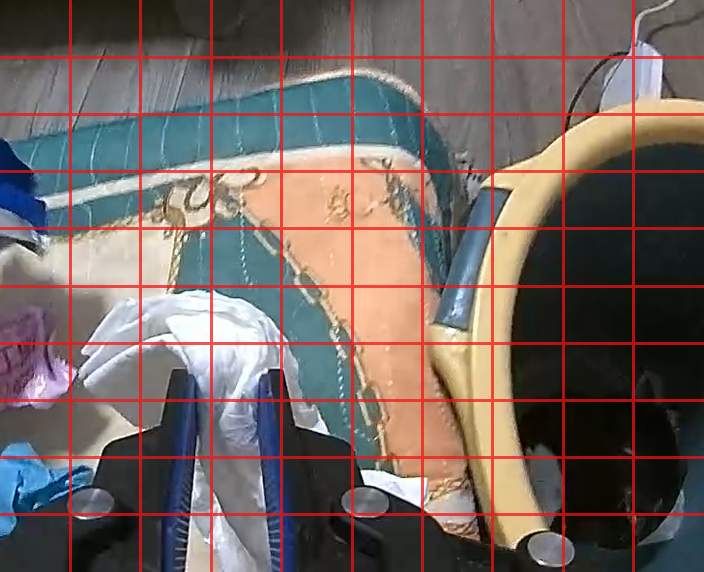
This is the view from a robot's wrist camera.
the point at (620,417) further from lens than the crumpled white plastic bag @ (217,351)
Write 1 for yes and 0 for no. 1
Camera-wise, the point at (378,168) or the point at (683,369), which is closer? the point at (378,168)
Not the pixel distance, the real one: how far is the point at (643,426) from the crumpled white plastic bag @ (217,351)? 33.8 centimeters
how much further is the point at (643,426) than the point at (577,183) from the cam 11.4 centimeters
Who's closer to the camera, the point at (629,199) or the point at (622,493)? the point at (629,199)
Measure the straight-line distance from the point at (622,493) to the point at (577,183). 22.5 centimeters
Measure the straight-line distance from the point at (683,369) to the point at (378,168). 27.9 centimeters
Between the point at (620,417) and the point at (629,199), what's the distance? 16.6 centimeters
